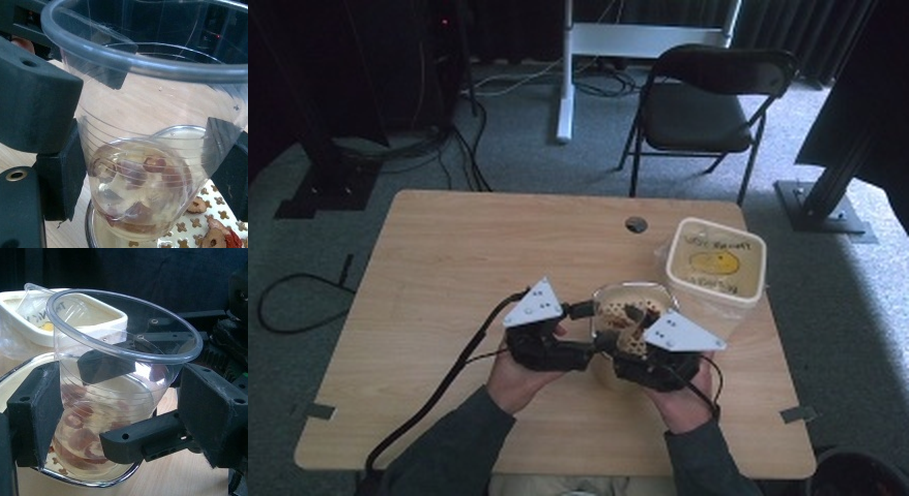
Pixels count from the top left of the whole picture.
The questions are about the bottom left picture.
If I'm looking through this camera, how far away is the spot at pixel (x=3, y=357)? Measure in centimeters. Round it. 43 cm
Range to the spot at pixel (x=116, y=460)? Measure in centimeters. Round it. 12 cm
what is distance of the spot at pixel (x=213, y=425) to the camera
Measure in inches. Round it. 3 in
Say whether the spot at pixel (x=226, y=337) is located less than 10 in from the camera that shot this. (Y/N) Y
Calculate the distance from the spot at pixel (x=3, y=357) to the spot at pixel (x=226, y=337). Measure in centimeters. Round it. 41 cm
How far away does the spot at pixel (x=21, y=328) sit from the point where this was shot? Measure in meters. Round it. 0.26 m
